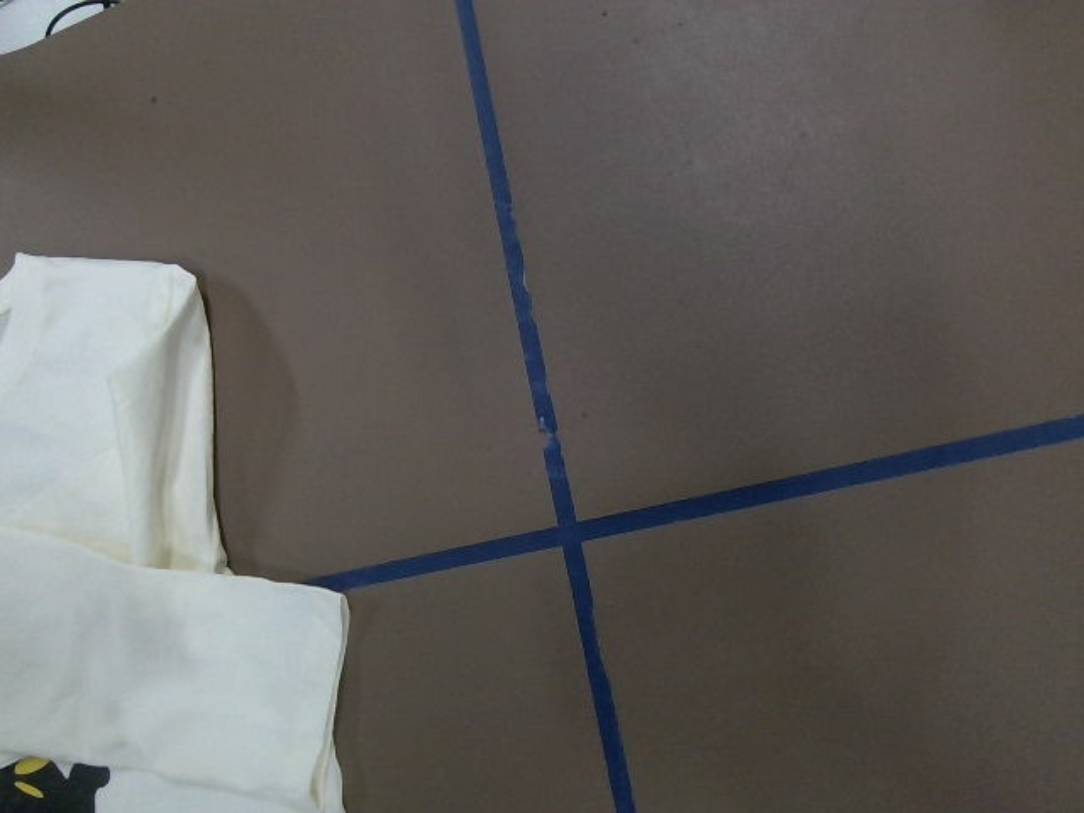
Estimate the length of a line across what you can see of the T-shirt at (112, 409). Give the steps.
Physical span ≈ 18.6 cm
Endpoints: (112, 261), (112, 558)
Span in the image = 558 - 261 = 297 px
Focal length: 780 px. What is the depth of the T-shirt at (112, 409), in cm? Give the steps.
Distance = focal length × physical span / span in the image = 780 × 18.6 / 297 = 48.8 cm
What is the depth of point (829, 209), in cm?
37.7
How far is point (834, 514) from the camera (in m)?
0.36
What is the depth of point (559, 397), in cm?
40.5
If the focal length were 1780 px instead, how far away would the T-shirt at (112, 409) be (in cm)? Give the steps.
Distance = focal length × physical span / span in the image = 1780 × 18.6 / 297 = 111.5 cm
